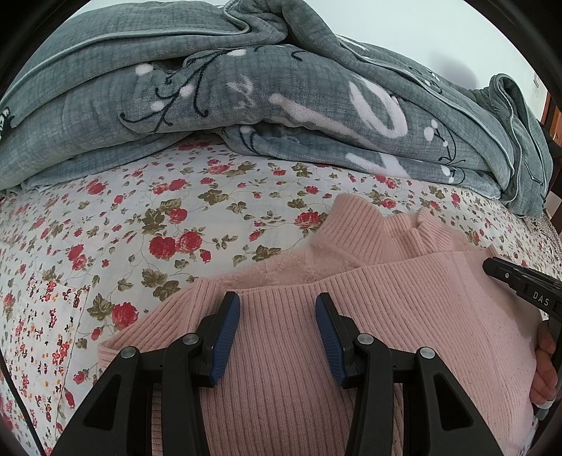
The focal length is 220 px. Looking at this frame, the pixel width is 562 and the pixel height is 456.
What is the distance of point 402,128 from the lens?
0.678 feet

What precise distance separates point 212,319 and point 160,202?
0.137 m

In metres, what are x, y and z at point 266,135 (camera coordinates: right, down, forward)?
(-0.012, -0.124, 0.225)

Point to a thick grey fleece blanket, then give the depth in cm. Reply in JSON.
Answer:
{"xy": [245, 87], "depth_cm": 16.4}

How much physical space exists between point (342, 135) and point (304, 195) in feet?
0.303

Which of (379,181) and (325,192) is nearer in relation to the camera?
(325,192)

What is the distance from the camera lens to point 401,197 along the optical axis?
8.79 inches

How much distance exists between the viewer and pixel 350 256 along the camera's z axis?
0.137 m

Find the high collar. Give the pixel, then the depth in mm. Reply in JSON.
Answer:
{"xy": [372, 224], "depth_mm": 147}

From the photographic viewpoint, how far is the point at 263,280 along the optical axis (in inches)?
5.18

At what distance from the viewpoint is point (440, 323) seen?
0.339ft

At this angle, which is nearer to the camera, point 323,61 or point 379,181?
point 323,61

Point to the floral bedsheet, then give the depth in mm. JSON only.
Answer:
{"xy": [123, 218], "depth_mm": 159}

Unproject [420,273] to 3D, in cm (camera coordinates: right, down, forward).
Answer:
(10.3, 2.1, 13.0)

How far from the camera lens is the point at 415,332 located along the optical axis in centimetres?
10.1

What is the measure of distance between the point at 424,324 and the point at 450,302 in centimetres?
3.5

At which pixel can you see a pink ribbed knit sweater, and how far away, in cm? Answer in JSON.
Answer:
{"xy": [369, 309], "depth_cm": 11.3}

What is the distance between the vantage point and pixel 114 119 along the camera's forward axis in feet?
0.498

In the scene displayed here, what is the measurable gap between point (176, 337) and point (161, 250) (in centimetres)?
7.2

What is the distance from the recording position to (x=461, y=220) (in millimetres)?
216

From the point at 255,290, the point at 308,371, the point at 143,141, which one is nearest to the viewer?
the point at 308,371
